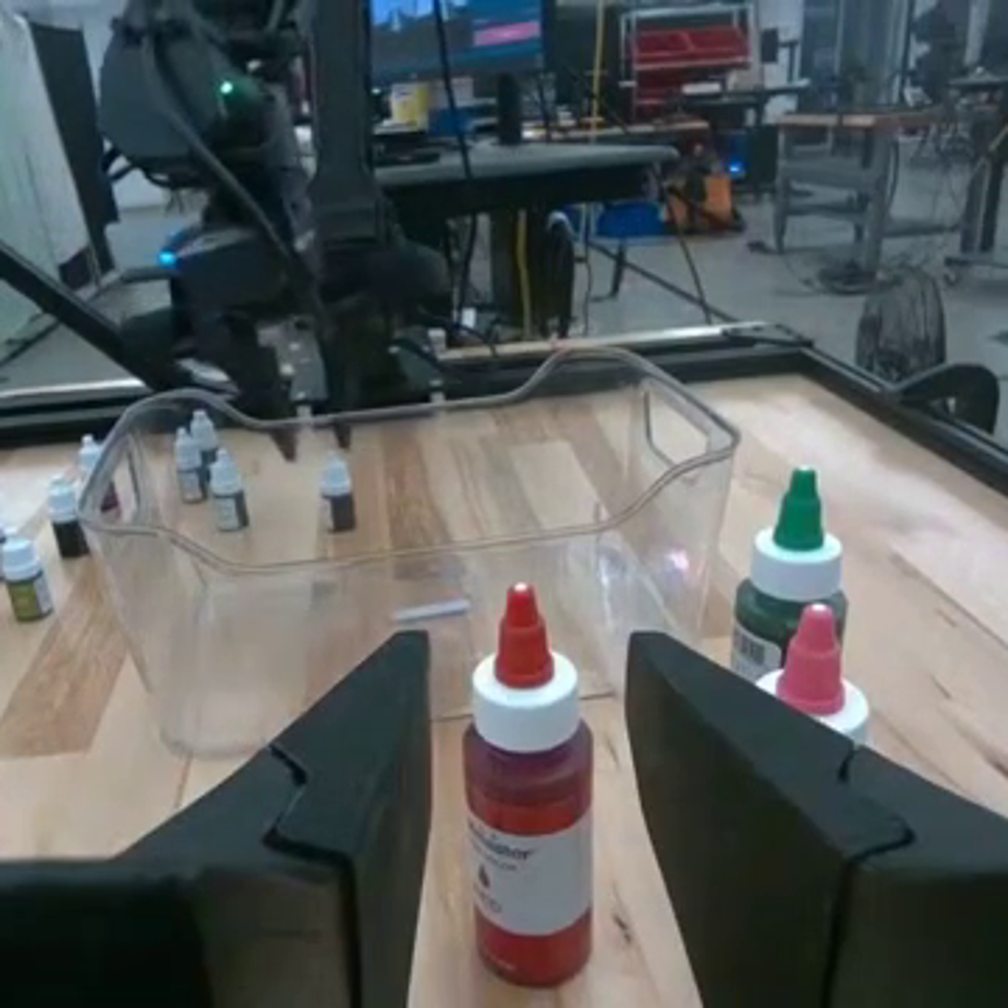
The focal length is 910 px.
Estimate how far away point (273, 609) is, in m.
0.33
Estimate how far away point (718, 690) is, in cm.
8.7
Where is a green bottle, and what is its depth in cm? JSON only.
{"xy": [796, 555], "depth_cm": 28.6}
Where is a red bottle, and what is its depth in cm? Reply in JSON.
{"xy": [530, 743], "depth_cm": 22.4}
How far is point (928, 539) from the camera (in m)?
0.49
